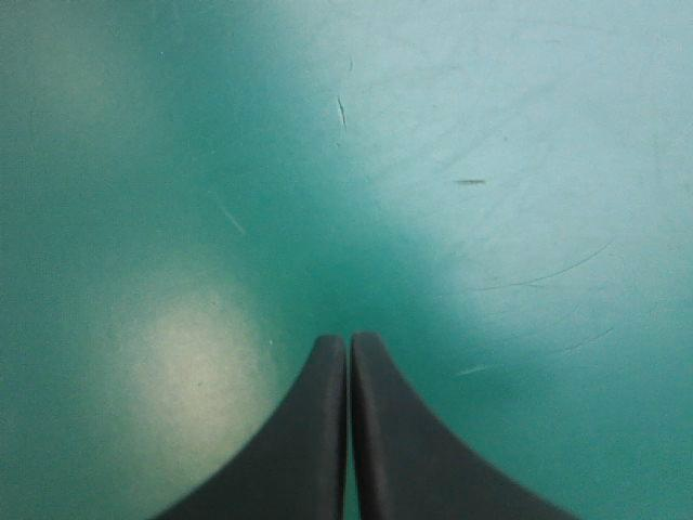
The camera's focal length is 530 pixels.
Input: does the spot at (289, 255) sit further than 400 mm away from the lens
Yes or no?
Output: No
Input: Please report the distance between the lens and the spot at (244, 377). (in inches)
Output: The spot at (244, 377) lies at roughly 7.4 in from the camera.
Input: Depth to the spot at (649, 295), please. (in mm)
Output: Measured from the camera, the spot at (649, 295) is 177 mm away.
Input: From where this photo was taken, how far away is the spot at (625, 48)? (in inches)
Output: In this image, the depth of the spot at (625, 48) is roughly 7.1 in.
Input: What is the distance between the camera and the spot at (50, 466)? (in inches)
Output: The camera sees the spot at (50, 466) at a depth of 7.7 in.
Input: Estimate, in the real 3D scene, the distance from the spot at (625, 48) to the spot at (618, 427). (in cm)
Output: The Euclidean distance from the spot at (625, 48) to the spot at (618, 427) measures 12.5 cm.
